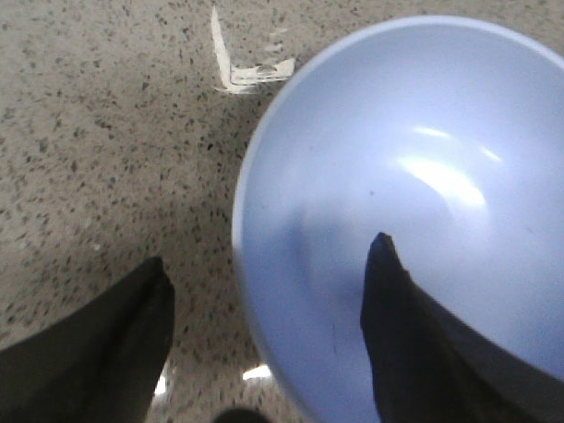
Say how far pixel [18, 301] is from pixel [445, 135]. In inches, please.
7 in.
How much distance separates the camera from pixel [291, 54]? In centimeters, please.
19 cm.
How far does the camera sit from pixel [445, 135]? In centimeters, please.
17 cm.
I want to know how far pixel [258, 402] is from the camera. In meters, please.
0.17 m.
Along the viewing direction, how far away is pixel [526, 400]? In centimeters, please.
6 cm.
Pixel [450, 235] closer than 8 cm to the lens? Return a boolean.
False
